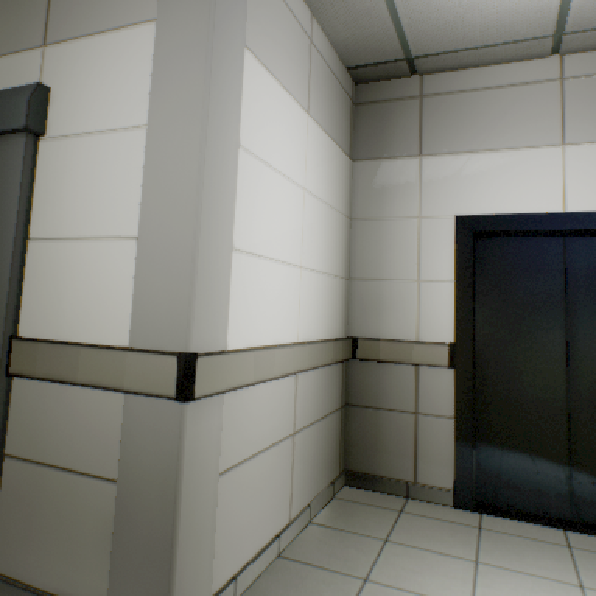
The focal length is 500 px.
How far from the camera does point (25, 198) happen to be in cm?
229

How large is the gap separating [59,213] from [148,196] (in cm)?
54

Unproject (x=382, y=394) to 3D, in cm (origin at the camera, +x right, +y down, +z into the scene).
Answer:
(64, 72, 401)

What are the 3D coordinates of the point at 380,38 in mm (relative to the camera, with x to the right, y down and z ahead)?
(582, -1865, 3410)

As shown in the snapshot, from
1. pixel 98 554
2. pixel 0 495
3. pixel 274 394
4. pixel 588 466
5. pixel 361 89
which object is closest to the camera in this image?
pixel 98 554

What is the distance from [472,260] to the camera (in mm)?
3763

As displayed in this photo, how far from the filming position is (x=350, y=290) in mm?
4123

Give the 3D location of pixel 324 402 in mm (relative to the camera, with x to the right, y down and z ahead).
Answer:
(174, 711, 3617)

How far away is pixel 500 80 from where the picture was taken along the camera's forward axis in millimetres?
3748

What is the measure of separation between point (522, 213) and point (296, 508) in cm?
254

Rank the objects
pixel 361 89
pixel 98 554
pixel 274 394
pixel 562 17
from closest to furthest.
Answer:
pixel 98 554 < pixel 274 394 < pixel 562 17 < pixel 361 89

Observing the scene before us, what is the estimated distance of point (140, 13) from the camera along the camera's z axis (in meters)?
2.14

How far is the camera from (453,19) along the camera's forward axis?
3165mm

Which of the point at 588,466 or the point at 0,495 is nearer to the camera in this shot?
the point at 0,495

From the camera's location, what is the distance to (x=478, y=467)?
385 cm

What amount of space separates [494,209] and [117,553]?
3228 mm

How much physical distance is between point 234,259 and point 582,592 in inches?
95.6

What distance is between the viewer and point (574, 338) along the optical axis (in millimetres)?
3648

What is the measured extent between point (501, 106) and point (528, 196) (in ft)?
2.40

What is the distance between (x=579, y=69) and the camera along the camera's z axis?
3.56 meters

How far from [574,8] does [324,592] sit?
11.9ft

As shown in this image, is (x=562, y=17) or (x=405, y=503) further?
(x=405, y=503)
